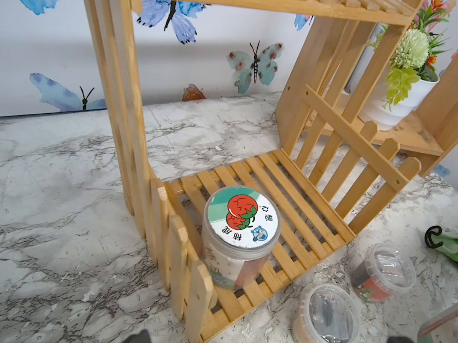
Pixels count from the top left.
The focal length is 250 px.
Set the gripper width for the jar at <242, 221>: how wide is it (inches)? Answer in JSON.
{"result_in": 3.0}
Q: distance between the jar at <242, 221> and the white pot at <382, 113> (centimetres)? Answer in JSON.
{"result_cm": 38.4}
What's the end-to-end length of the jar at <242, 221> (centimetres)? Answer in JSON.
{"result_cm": 11.1}
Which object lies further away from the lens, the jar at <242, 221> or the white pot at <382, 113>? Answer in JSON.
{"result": "white pot"}
